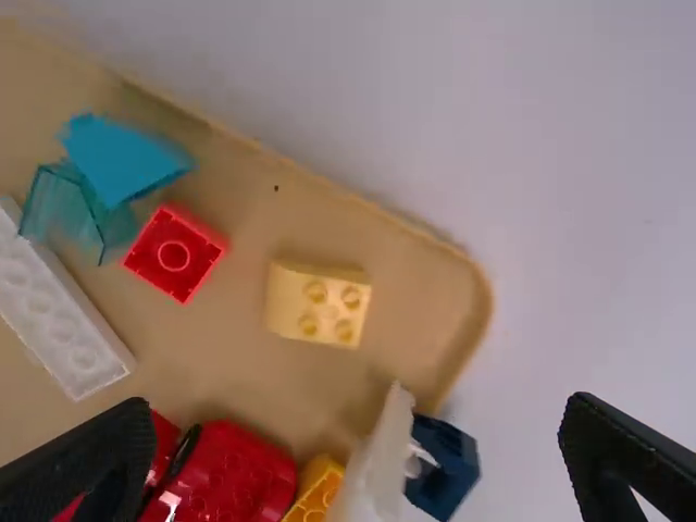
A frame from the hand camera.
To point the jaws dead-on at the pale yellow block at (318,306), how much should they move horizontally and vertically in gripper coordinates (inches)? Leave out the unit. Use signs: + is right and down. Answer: (-0.7, 1.2)
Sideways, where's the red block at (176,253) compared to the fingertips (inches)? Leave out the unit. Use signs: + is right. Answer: -3.1
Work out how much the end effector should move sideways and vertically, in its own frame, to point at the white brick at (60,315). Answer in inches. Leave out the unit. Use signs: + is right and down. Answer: (-5.5, 1.4)
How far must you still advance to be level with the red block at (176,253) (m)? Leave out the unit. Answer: 0.098
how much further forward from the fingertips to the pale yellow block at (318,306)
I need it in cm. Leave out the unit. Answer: 9.9
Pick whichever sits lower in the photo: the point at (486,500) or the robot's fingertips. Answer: the point at (486,500)
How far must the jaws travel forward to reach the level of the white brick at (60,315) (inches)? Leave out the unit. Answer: 3.8
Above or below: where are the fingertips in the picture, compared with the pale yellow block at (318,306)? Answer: below
